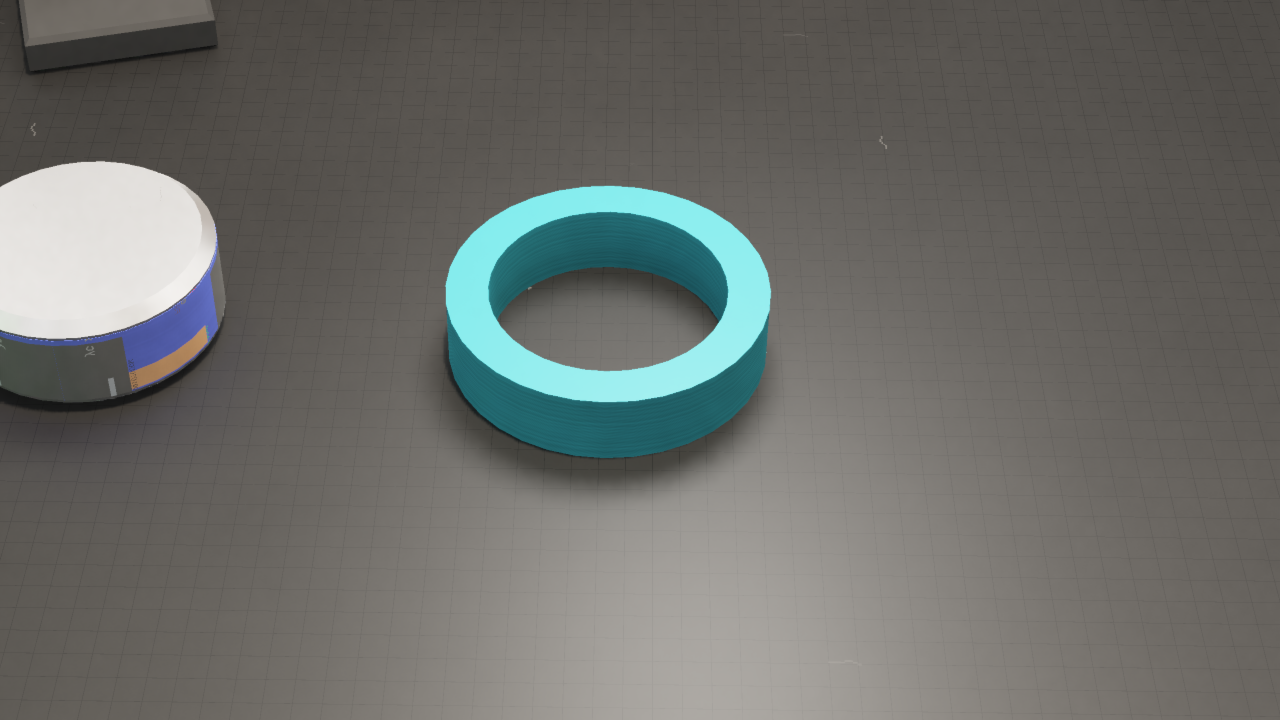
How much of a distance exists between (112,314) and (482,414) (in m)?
0.12

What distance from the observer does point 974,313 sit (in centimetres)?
74.8

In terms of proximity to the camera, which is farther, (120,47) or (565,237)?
(120,47)

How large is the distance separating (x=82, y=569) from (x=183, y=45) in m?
0.26

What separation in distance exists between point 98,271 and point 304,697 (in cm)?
16.1

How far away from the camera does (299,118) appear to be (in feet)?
2.69

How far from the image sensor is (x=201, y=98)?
82.6cm

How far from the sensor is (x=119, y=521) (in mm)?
675

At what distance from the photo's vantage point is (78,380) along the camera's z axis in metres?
0.70

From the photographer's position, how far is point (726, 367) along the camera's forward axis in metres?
0.69

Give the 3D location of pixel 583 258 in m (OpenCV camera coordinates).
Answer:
(-0.019, -0.034, 0.758)

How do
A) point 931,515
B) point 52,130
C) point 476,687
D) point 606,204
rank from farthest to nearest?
point 52,130 → point 606,204 → point 931,515 → point 476,687

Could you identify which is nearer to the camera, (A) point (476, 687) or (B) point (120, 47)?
(A) point (476, 687)

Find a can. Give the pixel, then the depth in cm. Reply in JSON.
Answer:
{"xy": [103, 281], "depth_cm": 70.0}

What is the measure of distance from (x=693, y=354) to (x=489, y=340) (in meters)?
0.06

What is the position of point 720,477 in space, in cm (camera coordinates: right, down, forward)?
(2.5, 3.6, 69.2)

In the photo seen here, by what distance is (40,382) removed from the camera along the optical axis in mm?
700

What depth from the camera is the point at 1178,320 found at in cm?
74.7
